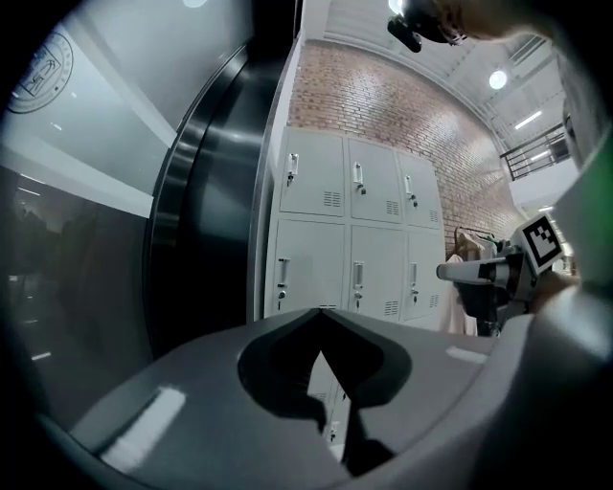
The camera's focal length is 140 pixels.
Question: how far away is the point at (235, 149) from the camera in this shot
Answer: about 0.324 meters

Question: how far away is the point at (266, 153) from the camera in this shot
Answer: about 0.376 meters

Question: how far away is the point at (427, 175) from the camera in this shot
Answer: about 0.598 meters

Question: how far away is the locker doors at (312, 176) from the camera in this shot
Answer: about 0.521 meters

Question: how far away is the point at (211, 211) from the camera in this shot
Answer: about 0.299 meters

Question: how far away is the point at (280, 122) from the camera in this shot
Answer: about 0.562 meters

